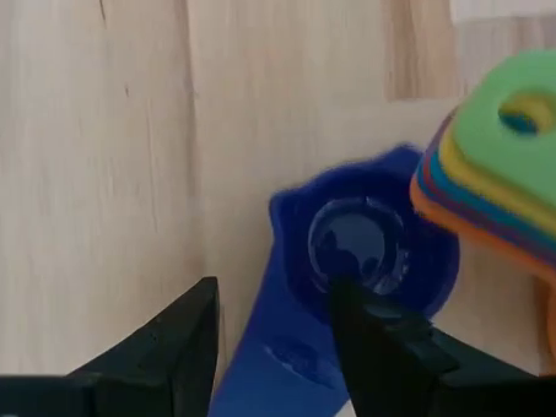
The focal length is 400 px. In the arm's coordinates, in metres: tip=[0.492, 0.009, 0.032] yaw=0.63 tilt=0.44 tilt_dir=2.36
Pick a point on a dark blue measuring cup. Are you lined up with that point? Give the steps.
Dark blue measuring cup: pixel (351, 232)
Spot straight below the gripper: (278, 286)
Offset right in the picture: about 0.024 m
Offset up in the picture: about 0.017 m
Picture right, in the arm's axes = (cos(yaw), sin(yaw)) = (cos(0.63), sin(0.63)) = (0.808, 0.589)
Picture up, in the arm's axes = (-sin(yaw), cos(yaw)) = (-0.589, 0.808)
Move = offset right * picture right + offset up * picture up = 0.024 * (0.808, 0.589) + 0.017 * (-0.589, 0.808) = (0.009, 0.028) m
Target = tip + move = (0.492, 0.009) + (0.009, 0.028) = (0.501, 0.037) m
Length of the move = sqrt(0.009^2 + 0.028^2) = 0.029 m
Lined up (within 0.02 m)? 0.029 >= 0.02, so no
